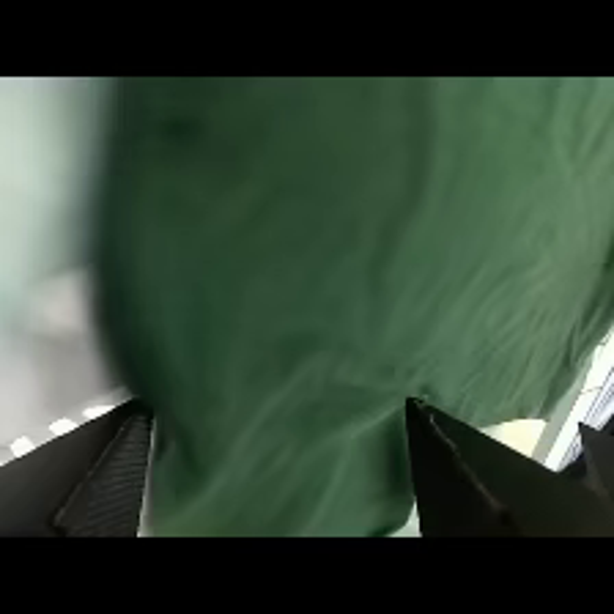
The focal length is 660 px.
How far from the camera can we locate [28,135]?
12.2 centimetres
